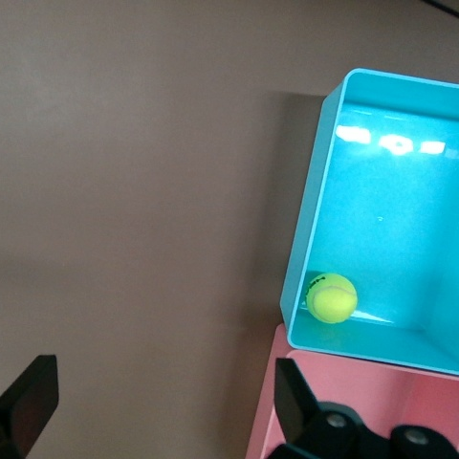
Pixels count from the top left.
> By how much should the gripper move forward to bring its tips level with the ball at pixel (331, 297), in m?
0.307 metres.
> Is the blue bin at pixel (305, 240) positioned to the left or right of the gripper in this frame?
Right.
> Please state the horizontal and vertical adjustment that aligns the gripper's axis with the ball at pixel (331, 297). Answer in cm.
19.2 centimetres to the right; 6.3 centimetres down.
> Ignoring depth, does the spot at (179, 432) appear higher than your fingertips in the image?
No.
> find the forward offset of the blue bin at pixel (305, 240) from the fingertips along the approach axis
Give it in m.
0.286 metres.
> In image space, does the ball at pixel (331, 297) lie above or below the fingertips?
Above.
